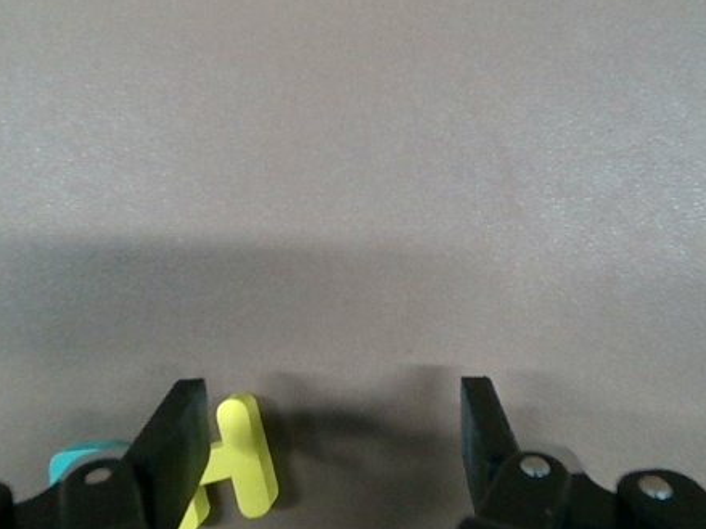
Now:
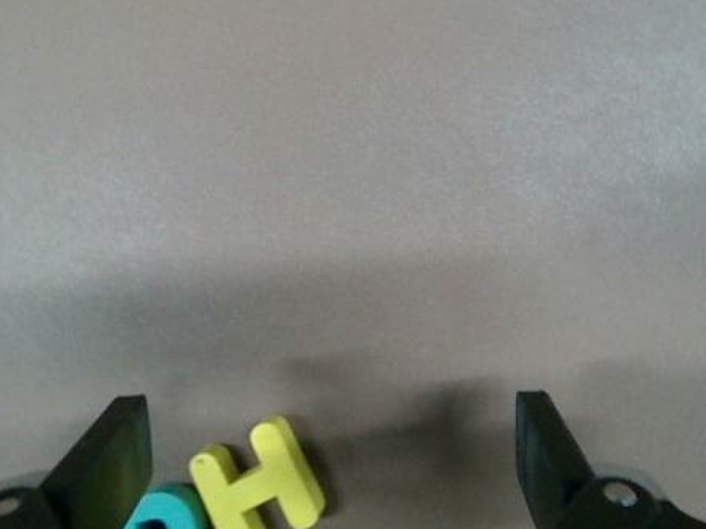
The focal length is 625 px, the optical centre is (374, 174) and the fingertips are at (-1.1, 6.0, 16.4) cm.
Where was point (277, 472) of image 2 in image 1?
[237, 452]
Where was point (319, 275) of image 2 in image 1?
[320, 256]
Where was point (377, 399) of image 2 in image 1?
[344, 388]
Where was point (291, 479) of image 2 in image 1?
[250, 463]
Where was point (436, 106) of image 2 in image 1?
[478, 110]
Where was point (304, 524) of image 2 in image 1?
[254, 512]
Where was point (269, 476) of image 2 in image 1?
[227, 455]
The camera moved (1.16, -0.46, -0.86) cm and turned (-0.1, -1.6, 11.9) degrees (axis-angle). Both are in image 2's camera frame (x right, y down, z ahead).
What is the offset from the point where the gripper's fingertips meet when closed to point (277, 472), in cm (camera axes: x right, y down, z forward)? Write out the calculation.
Match in image 1: (237, 452)
Lens distortion: small
With the camera's turn undone = (237, 452) rotated by (0.1, 1.6, -11.9) degrees = (315, 470)
Shift in x = 315 - 277 = 38 px
Pixels from centre = 315 - 374 = -59 px
Depth = (focal length * move right - pixels from centre * move ahead) / shift = (625 * 1.16 - (-59) * (-0.86)) / 38 = (725 - 50.74) / 38 = 674.26 / 38 = 17.7 cm
Right of the camera = (x - centre x) * depth / focal length = (277 - 374) * 17.7 / 625 = -2.7 cm
Down from the camera = (y - centre y) * depth / focal length = (472 - 174) * 17.7 / 625 = 8.4 cm
From the fingertips = (right, down, depth) - fingertips = (-2.7, 8.4, 17.7) - (-1.1, 6.0, 16.4) = (-1.6, 2.4, 1.3) cm
Between the fingers? no
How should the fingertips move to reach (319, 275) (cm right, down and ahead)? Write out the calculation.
Match in image 1: (320, 256)
Lens distortion: small
With the camera's turn undone = (320, 256) rotated by (0.1, 1.6, -11.9) degrees = (355, 262)
Shift in x = 355 - 319 = 36 px
Pixels from centre = 355 - 374 = -19 px
Depth = (focal length * move right - pixels from centre * move ahead) / shift = (625 * 1.16 - (-19) * (-0.86)) / 36 = (725 - 16.34) / 36 = 708.66 / 36 = 19.7 cm
Right of the camera = (x - centre x) * depth / focal length = (319 - 374) * 19.7 / 625 = -1.7 cm
Down from the camera = (y - centre y) * depth / focal length = (275 - 174) * 19.7 / 625 = 3.2 cm
From the fingertips = (right, down, depth) - fingertips = (-1.7, 3.2, 19.7) - (-1.1, 6.0, 16.4) = (-0.6, -2.8, 3.3) cm
Between the fingers? no
